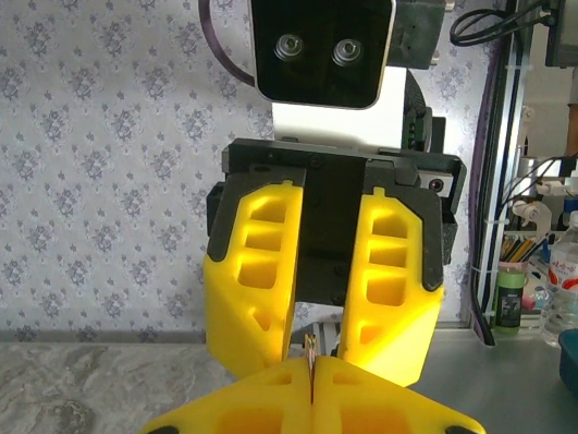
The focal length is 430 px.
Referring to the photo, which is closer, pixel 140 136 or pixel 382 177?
pixel 382 177

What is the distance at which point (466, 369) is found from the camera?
25.42 inches

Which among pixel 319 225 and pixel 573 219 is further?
pixel 573 219

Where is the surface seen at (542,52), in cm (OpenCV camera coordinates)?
(38.0, -24.5, 62.4)

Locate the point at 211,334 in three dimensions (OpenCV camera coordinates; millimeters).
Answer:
(-22, 34, 124)

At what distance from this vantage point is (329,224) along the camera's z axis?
17.0 centimetres

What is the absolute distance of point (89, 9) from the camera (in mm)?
652

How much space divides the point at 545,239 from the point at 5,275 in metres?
0.999

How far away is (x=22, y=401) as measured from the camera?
1.935 ft

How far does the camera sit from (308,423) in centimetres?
6.4

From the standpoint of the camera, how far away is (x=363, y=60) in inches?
5.40

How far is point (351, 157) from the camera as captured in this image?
0.511 ft

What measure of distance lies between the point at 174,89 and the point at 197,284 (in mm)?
334

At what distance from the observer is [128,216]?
2.432 ft

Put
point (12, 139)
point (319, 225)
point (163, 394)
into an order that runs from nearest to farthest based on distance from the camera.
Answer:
point (319, 225) → point (163, 394) → point (12, 139)

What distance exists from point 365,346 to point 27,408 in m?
0.643

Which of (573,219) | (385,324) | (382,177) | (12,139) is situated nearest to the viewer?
(385,324)

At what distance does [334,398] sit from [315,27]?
0.107m

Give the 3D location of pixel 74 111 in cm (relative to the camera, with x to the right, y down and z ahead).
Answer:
(-34.4, -16.8, 69.5)

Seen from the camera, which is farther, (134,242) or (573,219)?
(134,242)

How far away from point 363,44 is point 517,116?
0.608 metres

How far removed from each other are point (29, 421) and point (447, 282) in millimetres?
670

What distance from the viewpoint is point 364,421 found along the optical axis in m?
0.071
